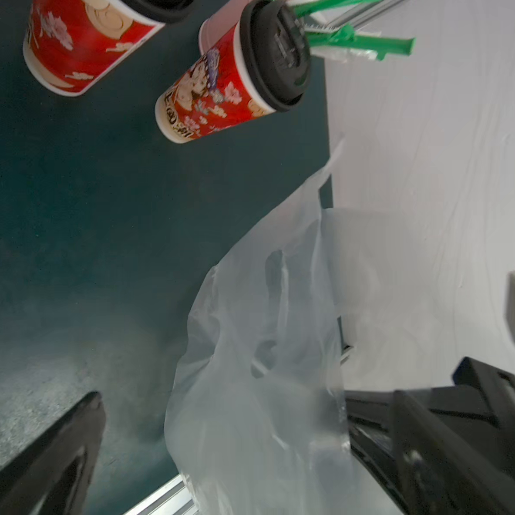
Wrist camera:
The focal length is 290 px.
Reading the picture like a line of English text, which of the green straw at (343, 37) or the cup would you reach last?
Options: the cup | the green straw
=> the green straw
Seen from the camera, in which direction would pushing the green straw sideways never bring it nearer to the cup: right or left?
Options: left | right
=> right
